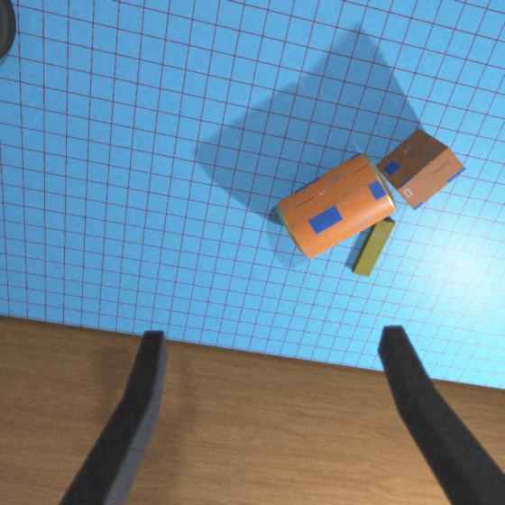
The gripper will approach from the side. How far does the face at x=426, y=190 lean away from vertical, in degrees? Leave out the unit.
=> 90
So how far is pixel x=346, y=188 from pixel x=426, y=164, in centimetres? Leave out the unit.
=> 7.7
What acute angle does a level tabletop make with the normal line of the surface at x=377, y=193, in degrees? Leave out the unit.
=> 80
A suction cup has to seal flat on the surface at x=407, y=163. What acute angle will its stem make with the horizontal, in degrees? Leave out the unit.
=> 0
